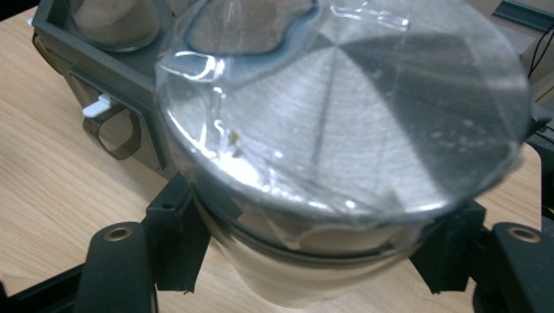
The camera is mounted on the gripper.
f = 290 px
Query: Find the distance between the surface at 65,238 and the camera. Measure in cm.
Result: 25.8 cm.
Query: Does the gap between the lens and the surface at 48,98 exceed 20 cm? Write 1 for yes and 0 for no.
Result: 1
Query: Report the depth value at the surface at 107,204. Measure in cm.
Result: 28.0 cm.
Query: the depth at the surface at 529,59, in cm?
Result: 121.6 cm.
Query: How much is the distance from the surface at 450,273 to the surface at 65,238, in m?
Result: 0.305 m.
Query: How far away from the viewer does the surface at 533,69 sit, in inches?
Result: 47.9 in.
